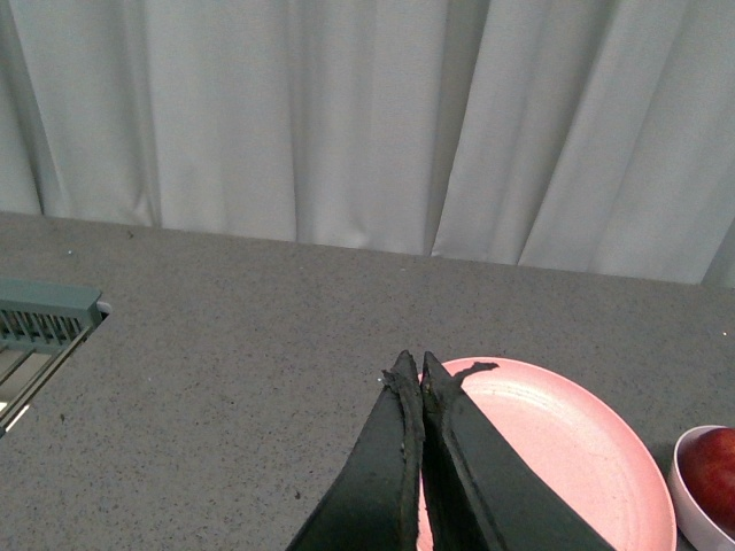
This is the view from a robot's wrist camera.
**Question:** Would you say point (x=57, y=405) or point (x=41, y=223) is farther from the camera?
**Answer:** point (x=41, y=223)

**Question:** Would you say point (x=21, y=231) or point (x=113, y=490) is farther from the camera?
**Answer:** point (x=21, y=231)

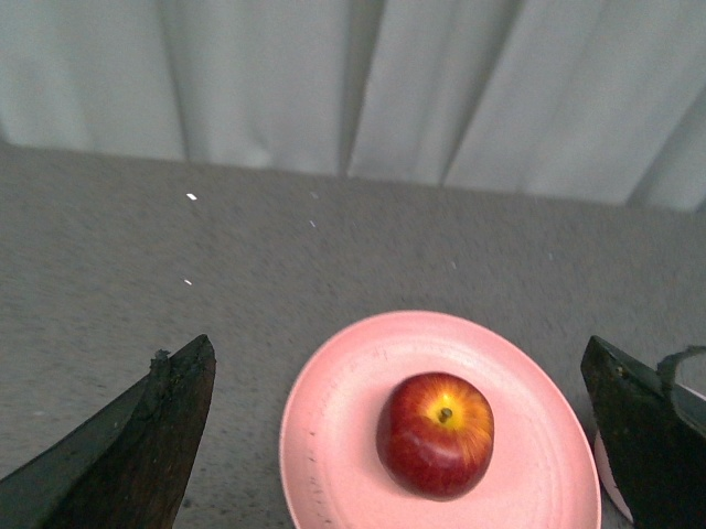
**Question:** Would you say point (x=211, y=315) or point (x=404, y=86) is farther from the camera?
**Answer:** point (x=404, y=86)

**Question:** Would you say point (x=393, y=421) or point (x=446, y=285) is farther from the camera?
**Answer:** point (x=446, y=285)

